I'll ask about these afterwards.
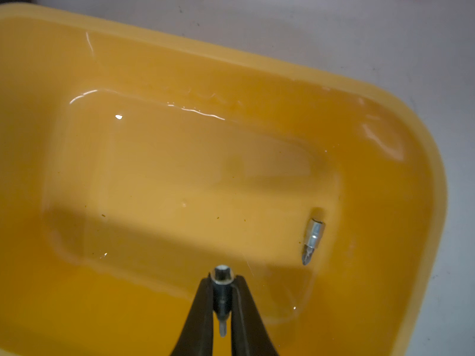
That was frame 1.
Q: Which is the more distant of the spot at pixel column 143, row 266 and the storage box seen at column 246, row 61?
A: The spot at pixel column 143, row 266 is more distant.
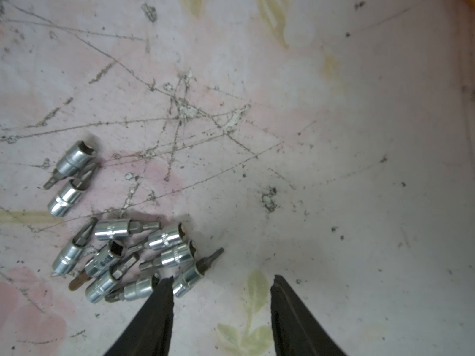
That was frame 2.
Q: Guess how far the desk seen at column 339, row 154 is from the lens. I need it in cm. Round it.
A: Estimated at 11 centimetres.
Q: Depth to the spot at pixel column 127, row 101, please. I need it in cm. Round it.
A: Maybe 10 centimetres.
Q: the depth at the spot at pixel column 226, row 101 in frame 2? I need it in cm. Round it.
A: Roughly 10 centimetres.
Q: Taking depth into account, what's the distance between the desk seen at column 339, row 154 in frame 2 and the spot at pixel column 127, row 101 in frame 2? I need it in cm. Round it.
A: About 12 centimetres.
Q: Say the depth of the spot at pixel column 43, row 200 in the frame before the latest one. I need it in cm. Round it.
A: Roughly 14 centimetres from the viewpoint.
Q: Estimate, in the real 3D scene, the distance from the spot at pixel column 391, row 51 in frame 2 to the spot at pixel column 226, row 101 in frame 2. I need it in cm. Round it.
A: My estimate is 8 centimetres.
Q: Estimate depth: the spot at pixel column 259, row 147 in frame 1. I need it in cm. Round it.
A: Its depth is about 15 centimetres.
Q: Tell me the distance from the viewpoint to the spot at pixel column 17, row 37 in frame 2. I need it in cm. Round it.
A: Looks like 9 centimetres.
